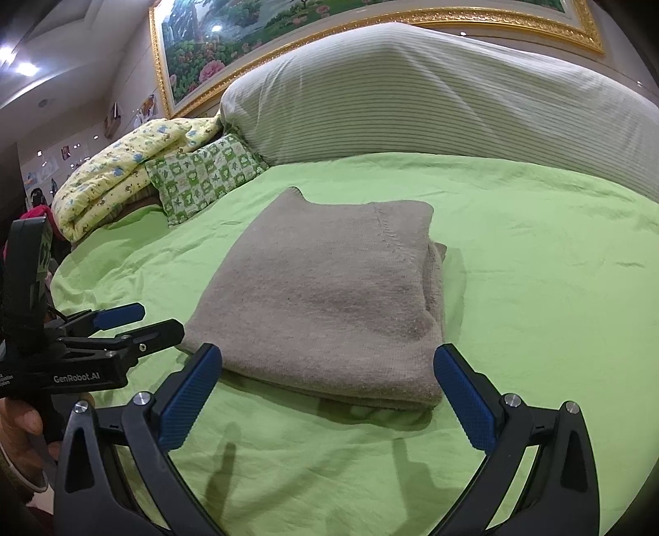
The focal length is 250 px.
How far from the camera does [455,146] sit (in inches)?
17.19

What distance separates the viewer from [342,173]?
538mm

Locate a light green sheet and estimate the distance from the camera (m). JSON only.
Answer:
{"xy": [535, 256], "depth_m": 0.227}

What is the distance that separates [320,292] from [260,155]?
671mm

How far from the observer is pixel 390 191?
437mm

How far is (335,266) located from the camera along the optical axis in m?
0.21

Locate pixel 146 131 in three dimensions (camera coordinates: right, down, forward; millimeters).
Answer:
(-548, -434, 530)

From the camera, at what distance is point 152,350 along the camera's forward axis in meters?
0.11

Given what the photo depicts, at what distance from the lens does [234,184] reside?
67.1 centimetres

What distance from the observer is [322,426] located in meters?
0.15

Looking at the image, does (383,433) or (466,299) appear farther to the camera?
(466,299)

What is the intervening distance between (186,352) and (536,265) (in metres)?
0.37

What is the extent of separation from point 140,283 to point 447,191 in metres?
0.57

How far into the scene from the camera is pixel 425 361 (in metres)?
0.14

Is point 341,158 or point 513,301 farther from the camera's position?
point 341,158

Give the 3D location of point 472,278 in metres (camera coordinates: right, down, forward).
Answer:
(0.152, 0.005, 0.235)

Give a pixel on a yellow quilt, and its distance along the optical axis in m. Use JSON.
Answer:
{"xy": [120, 173], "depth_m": 0.472}

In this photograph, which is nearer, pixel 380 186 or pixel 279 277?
pixel 279 277

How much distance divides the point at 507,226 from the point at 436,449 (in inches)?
11.99
